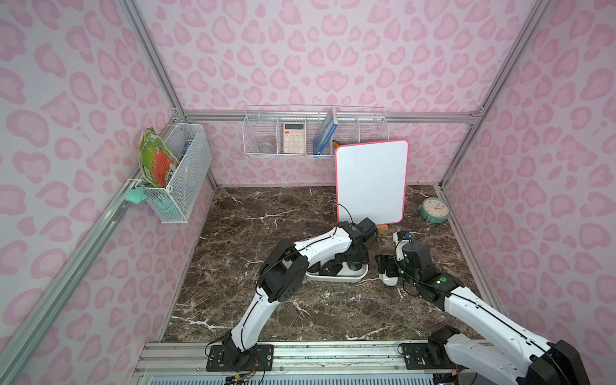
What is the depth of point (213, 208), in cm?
114.8
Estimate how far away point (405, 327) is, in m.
0.807
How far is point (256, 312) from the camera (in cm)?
59.7
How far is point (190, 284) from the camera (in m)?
0.911
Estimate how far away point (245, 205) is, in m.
1.168
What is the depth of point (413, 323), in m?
0.815
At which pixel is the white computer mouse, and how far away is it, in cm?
(390, 281), 89.8 cm
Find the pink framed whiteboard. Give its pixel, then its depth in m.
(371, 181), 0.913 m
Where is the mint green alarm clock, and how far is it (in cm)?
(433, 210), 109.0 cm
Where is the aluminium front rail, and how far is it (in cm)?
(378, 356), 76.3 cm
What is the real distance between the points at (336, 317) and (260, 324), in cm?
30.8
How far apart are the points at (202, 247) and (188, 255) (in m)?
0.093
